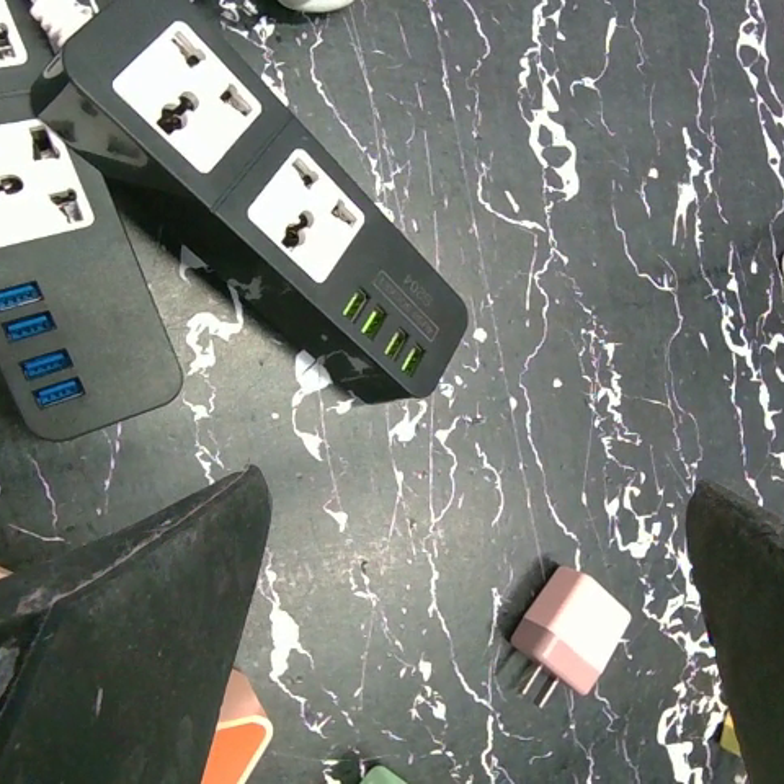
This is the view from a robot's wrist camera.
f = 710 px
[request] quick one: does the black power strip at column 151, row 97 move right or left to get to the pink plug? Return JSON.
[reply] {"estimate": "right"}
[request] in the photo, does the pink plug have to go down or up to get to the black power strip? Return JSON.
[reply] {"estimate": "up"}
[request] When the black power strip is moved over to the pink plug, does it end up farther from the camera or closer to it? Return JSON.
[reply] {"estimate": "farther"}
